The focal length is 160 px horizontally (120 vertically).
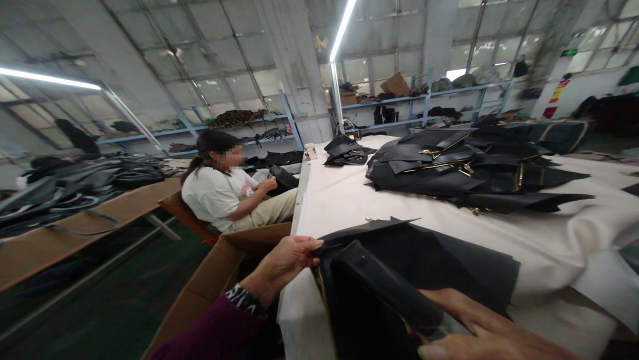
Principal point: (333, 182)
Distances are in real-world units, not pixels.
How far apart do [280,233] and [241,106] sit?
13.945 ft

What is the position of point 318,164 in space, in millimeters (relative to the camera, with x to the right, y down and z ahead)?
(-118, -186, 1186)

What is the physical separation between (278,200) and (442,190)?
763 mm

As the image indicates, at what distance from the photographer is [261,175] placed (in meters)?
1.908

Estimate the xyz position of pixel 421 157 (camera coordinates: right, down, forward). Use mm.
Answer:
(347, -133, 607)

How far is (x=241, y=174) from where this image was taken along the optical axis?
3.435 ft

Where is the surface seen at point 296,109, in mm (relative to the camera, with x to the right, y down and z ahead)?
(-780, -2089, 3297)

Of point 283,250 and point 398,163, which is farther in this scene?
point 398,163

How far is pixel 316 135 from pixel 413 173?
3367 millimetres

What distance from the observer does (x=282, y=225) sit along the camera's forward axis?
82.4cm

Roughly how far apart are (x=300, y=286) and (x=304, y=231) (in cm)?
17.4

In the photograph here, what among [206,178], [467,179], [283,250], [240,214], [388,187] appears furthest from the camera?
[240,214]

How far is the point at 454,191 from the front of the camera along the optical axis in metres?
0.487

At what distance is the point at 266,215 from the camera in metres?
0.875

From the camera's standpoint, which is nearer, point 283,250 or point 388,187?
point 283,250

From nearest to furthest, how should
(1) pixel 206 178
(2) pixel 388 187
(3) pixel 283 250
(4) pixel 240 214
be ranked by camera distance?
(3) pixel 283 250
(2) pixel 388 187
(1) pixel 206 178
(4) pixel 240 214

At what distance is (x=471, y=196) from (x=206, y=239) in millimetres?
1405

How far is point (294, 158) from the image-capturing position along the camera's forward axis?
6.980 ft

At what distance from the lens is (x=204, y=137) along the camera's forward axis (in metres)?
0.792

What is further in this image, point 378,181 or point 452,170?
point 378,181

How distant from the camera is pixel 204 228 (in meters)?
0.998

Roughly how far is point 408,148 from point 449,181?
0.906 feet

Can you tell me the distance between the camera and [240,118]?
3.269 m
